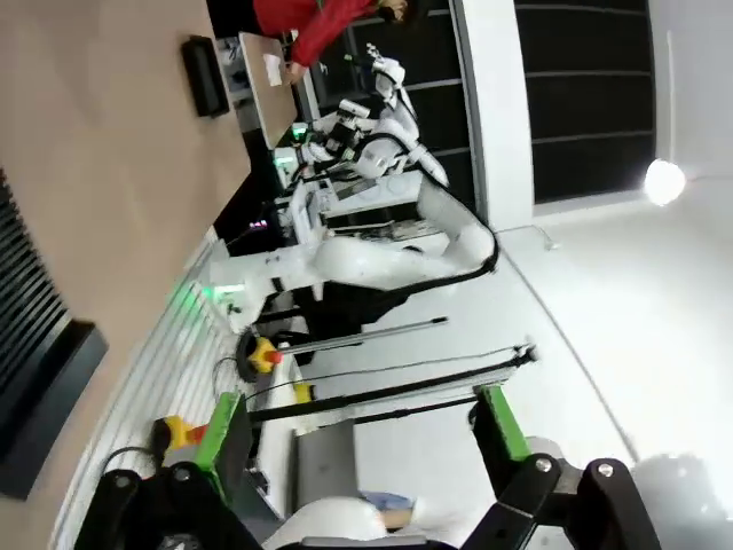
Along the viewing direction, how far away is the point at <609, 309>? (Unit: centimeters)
approx. 353.1 cm
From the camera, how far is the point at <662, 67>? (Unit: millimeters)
approx. 4001 mm
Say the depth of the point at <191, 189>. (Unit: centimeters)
approx. 68.2 cm
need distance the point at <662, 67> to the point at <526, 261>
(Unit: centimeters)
approx. 346.2 cm
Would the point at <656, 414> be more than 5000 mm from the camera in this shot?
nope
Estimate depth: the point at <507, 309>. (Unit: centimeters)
approx. 394.4 cm
